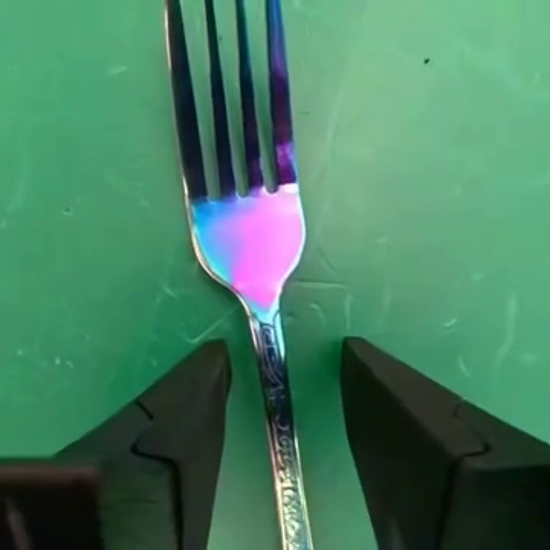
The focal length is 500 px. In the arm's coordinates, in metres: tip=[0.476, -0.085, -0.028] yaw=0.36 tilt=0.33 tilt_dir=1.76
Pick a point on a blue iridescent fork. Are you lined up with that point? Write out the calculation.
Blue iridescent fork: at (245, 220)
Where the gripper would land: (277, 362)
Offset right in the image ≈ -0.008 m
Offset up in the image ≈ 0.030 m
Image right, in the arm's axes = (cos(yaw), sin(yaw)) = (cos(0.36), sin(0.36)) = (0.936, 0.352)
Image up, in the arm's axes = (-sin(yaw), cos(yaw)) = (-0.352, 0.936)
Move = offset right × image right + offset up × image up = -0.008 × (0.936, 0.352) + 0.030 × (-0.352, 0.936) = (-0.018, 0.025) m
New position = tip + move = (0.476, -0.085) + (-0.018, 0.025) = (0.458, -0.060) m
Distance to move = √((-0.018)² + 0.025²) = 0.031 m
Lined up (within 0.02 m)? 0.031 ≥ 0.02, so no
